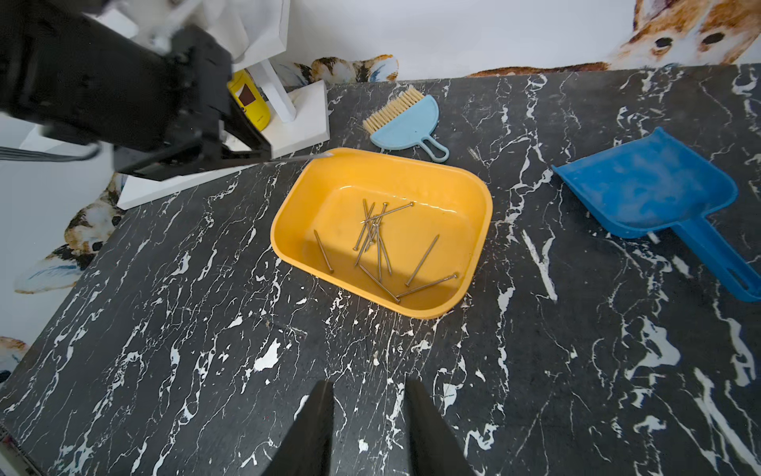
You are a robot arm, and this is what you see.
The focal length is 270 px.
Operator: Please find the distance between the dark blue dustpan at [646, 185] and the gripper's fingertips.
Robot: 0.385 m
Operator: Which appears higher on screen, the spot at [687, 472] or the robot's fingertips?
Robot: the robot's fingertips
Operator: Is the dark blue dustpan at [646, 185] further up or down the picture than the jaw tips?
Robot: up
